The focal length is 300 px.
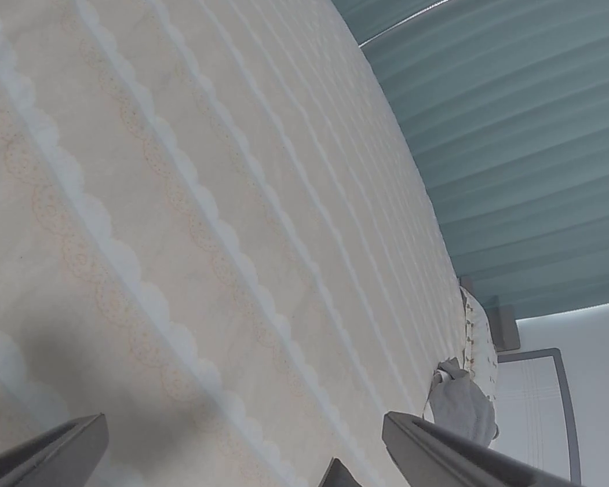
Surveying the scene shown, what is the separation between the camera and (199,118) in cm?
21.7

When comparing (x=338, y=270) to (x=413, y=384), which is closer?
(x=338, y=270)

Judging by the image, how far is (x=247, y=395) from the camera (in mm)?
186

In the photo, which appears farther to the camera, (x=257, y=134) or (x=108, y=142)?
(x=257, y=134)

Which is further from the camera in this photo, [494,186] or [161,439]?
[494,186]

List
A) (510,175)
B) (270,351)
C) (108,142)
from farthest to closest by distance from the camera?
(510,175)
(270,351)
(108,142)

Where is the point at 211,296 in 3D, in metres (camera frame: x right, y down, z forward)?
(-0.059, 0.034, 0.183)

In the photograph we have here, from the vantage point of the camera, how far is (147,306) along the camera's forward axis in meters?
0.144

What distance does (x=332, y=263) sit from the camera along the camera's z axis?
333 millimetres

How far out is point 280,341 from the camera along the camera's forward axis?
0.228m

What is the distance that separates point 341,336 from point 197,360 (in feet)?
0.598

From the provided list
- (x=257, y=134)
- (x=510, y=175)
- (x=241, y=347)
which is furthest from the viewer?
(x=510, y=175)

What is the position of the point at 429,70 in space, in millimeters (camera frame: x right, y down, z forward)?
(601, -796, 1292)

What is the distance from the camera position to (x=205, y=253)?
0.620 feet

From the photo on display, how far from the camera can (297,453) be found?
21.1cm

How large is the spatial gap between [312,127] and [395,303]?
11.82 inches

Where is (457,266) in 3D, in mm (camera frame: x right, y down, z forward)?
(884, 118, 1683)

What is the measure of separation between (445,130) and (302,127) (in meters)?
1.298

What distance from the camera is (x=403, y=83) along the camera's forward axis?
53.63 inches

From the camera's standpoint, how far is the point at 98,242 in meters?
0.130

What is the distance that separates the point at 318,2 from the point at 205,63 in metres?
0.795

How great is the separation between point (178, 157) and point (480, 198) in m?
1.624

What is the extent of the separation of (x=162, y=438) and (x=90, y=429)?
81mm
